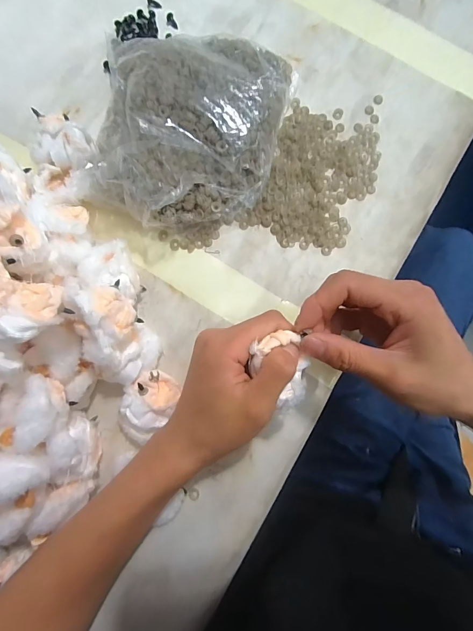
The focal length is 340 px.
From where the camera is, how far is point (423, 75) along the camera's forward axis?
33.0cm

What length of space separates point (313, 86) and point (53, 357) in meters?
0.34

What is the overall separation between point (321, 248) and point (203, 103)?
163 mm

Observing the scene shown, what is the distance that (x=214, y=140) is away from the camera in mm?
297

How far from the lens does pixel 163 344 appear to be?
0.31m

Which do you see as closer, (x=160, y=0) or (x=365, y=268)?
(x=365, y=268)

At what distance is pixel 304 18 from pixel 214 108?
15.5cm

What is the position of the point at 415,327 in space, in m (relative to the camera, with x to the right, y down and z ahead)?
(0.109, 0.007, 0.207)

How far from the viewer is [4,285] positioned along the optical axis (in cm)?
22.2

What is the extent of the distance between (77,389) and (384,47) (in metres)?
0.43

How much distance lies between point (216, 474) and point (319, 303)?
0.18 m

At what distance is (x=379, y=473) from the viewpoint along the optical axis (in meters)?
0.37

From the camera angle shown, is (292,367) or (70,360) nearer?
(292,367)

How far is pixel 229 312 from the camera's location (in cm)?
31.0

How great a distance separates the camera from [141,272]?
0.32 m

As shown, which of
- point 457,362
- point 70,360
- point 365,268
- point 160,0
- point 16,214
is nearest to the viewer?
point 457,362

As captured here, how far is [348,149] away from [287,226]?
96 millimetres

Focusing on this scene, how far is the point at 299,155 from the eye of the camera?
319 millimetres

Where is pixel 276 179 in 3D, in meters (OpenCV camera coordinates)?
(0.037, -0.126, 0.315)

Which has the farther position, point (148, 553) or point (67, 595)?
point (148, 553)

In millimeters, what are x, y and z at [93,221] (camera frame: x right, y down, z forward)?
(-135, -89, 322)

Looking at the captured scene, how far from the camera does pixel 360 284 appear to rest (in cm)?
21.7

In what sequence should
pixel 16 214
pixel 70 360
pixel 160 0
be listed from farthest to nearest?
pixel 160 0, pixel 70 360, pixel 16 214
